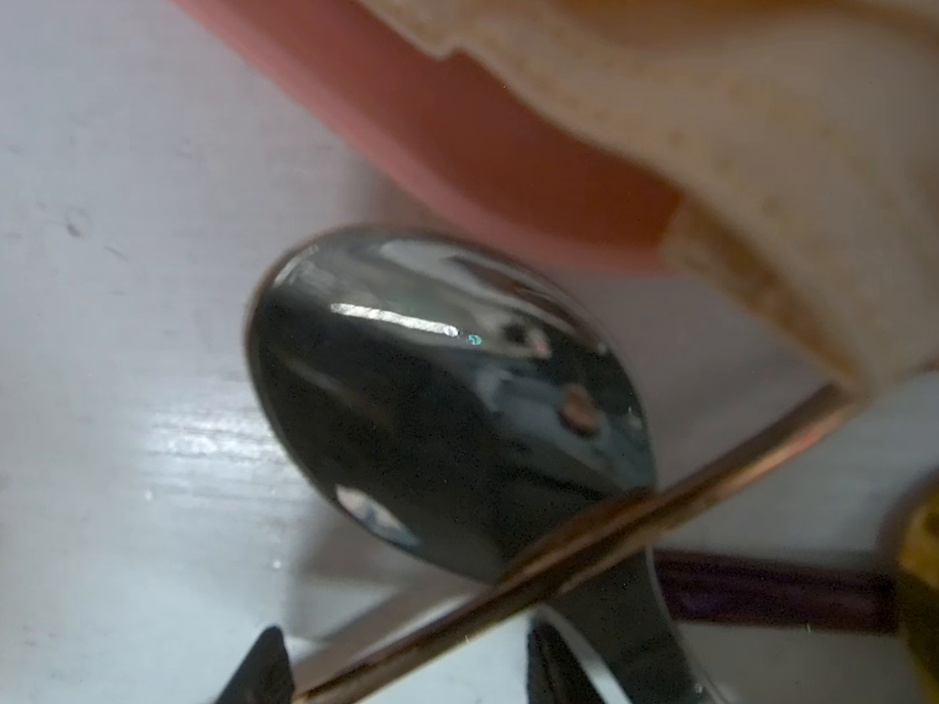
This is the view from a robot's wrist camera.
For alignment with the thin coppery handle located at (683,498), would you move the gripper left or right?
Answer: Right
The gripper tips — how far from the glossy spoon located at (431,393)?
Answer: About 1.9 inches
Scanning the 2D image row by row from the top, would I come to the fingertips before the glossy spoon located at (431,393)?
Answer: No
